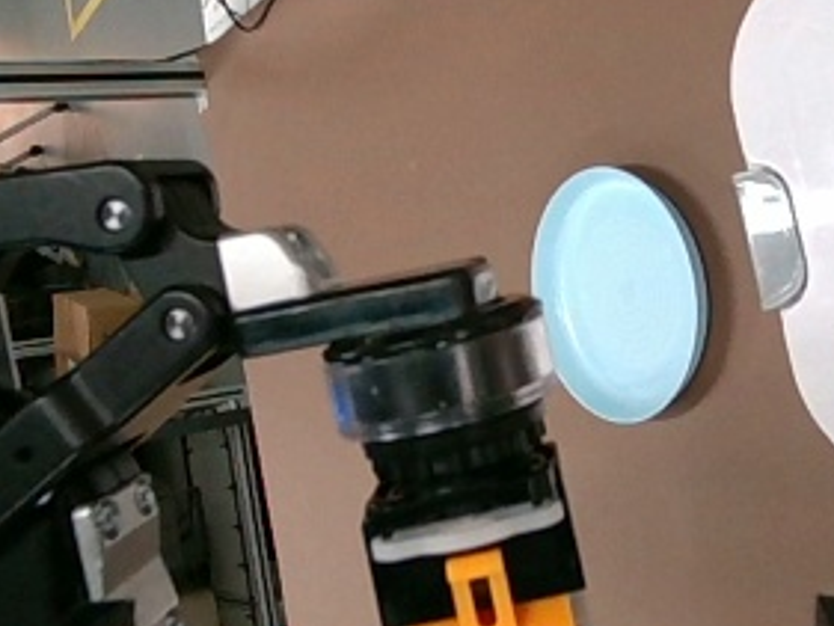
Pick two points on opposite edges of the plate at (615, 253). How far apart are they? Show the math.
Actual size ~ 18.2 cm
Opposite edges: (588, 169), (657, 415)
Size in the image = sqrt((657 - 588)**2 + (415 - 169)**2) = 255 px
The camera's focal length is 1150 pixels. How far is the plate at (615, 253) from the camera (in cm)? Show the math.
Distance = focal length * actual size / size in the image = 1150 * 18.2 / 255 = 82.1 cm
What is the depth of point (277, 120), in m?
1.288
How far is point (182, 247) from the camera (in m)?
0.179
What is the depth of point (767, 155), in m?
0.525
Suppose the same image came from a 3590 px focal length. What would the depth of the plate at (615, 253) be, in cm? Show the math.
Distance = focal length * actual size / size in the image = 3590 * 18.2 / 255 = 256.2 cm
